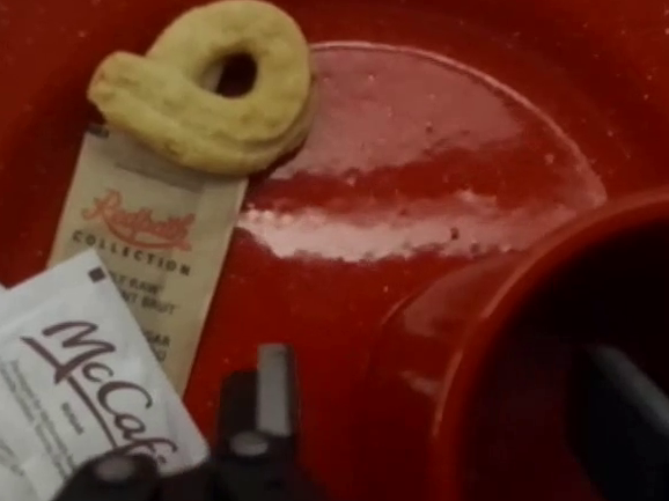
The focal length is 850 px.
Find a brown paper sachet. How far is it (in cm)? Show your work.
Pixel: (149, 211)
Edges: (56, 233), (217, 283)
Span in the image = sqrt((217 - 56)**2 + (283 - 233)**2) = 169 px
Real span ~ 4.1 cm
Distance from the camera = focal length * real span / span in the image = 850 * 4.1 / 169 = 20.6 cm
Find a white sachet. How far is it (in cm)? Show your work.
Pixel: (82, 402)
Edges: (1, 433), (149, 349)
Span in the image = sqrt((149 - 1)**2 + (433 - 349)**2) = 170 px
Real span ~ 3.8 cm
Distance from the camera = focal length * real span / span in the image = 850 * 3.8 / 170 = 19.0 cm
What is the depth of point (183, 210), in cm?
20.8
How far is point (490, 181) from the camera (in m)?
0.217
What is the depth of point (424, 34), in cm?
21.6
